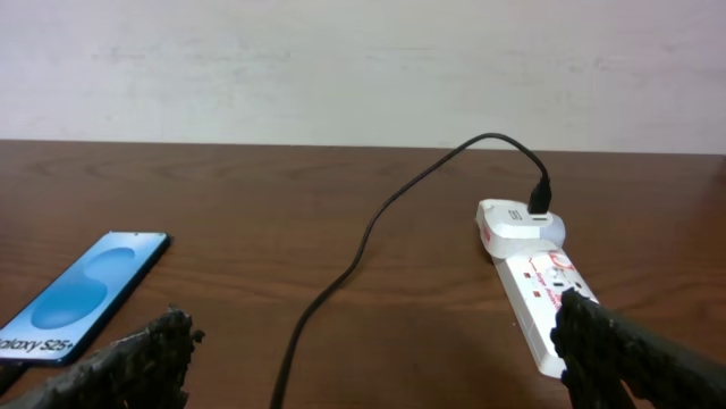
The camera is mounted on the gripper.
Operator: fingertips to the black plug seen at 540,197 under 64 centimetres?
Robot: yes
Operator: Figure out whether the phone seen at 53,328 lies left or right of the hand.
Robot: left
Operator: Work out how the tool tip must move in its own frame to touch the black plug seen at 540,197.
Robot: right by 16.1 centimetres / down by 6.0 centimetres / forward by 23.1 centimetres
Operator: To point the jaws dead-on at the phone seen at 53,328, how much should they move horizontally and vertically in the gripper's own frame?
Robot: left by 24.0 centimetres / down by 13.7 centimetres
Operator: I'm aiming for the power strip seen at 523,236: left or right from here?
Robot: right
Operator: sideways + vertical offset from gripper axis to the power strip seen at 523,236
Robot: right by 14.2 centimetres / down by 9.0 centimetres
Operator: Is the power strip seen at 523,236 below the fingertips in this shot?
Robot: no
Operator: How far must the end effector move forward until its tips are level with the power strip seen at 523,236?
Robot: approx. 21.0 centimetres
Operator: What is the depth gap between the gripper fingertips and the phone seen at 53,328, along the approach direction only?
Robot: approx. 14.5 centimetres
